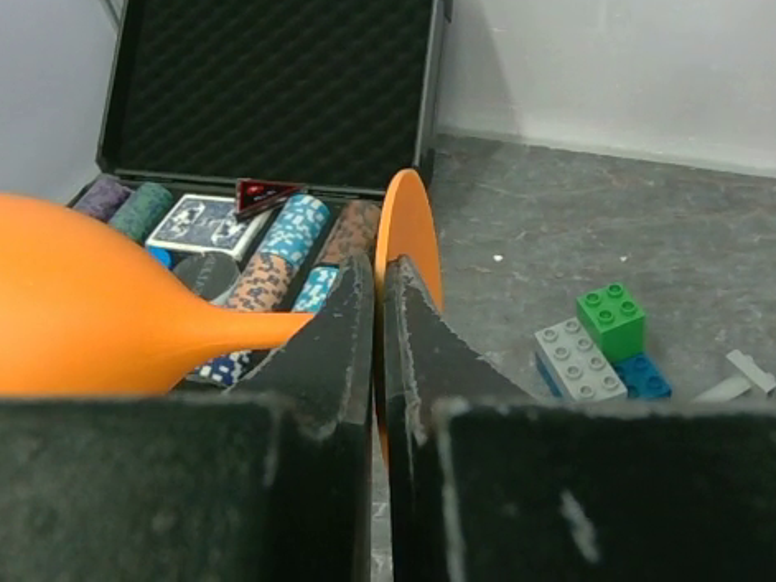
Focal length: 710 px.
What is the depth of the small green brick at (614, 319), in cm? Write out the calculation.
Real span ≈ 5.0 cm
Edge pixels: (595, 292), (639, 354)
Span in pixels = √((639 - 595)² + (354 - 292)²) = 76 px
Distance = focal length × real span / span in pixels = 710 × 5.0 / 76 = 46.7 cm
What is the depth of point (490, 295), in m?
0.555
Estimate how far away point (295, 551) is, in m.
0.040
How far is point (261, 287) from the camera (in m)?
0.511
